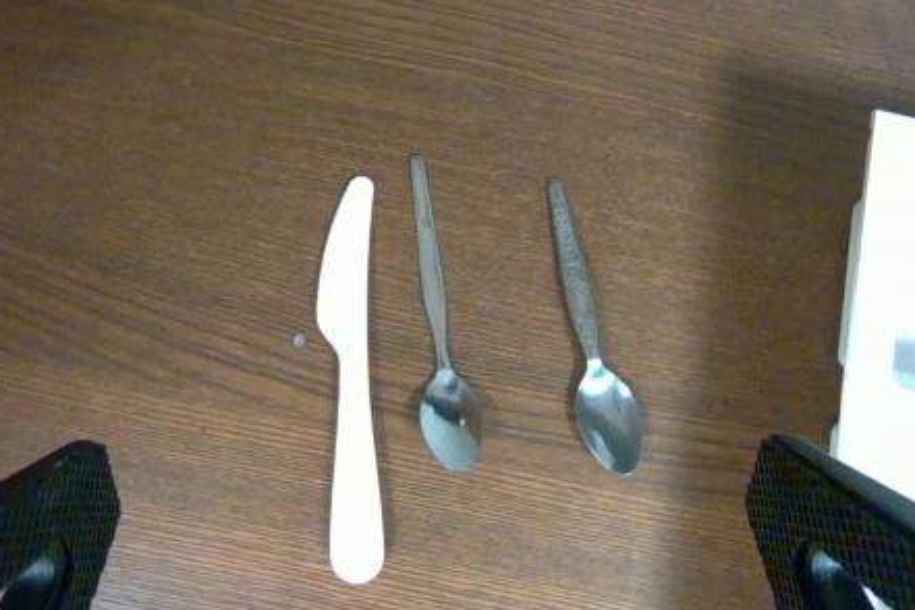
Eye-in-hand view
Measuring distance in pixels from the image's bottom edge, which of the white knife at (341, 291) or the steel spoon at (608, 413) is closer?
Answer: The steel spoon
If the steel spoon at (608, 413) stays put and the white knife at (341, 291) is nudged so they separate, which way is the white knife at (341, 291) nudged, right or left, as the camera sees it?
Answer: Left
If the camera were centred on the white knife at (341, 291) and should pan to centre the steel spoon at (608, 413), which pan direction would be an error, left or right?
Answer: Left
